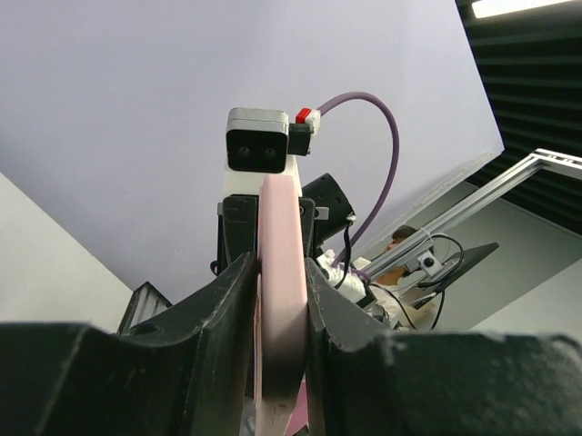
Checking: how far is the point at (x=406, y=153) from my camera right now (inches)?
34.3

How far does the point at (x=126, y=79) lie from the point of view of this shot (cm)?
65.6

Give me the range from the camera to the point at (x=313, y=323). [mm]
83

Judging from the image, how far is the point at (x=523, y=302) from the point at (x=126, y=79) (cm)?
269.3

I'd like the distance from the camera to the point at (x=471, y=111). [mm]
875

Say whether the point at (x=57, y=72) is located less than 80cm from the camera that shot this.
yes

